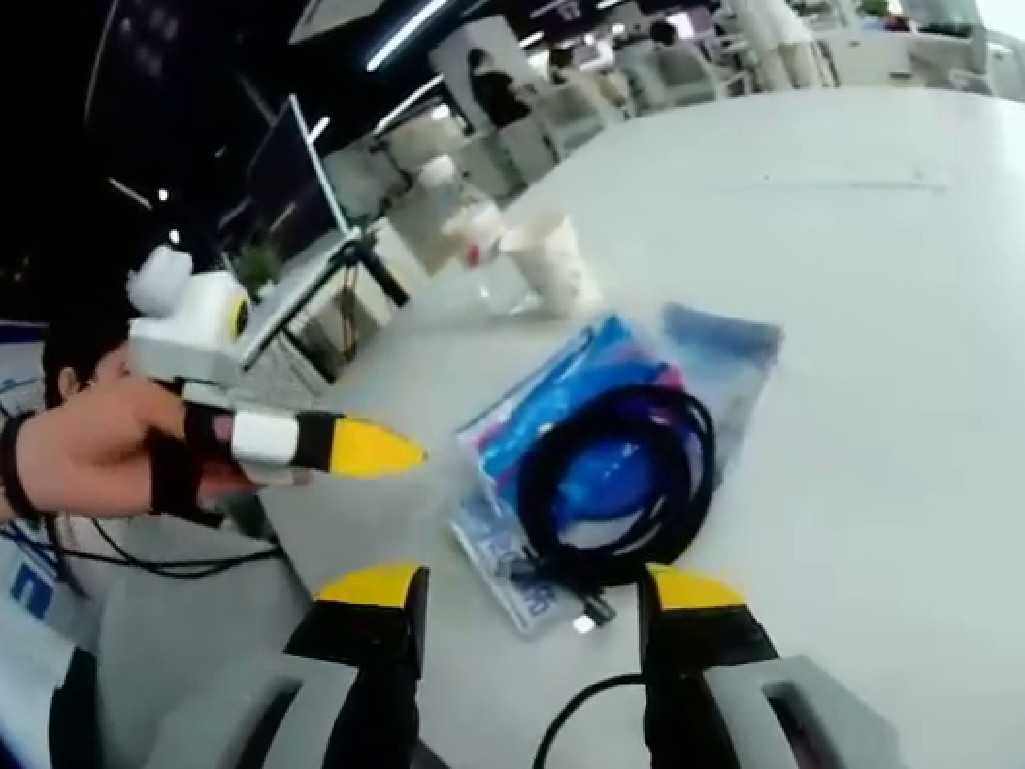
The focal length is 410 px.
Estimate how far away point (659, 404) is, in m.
0.21
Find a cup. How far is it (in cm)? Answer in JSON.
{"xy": [544, 249], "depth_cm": 32.3}
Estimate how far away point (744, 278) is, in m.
0.29
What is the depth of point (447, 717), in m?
0.16
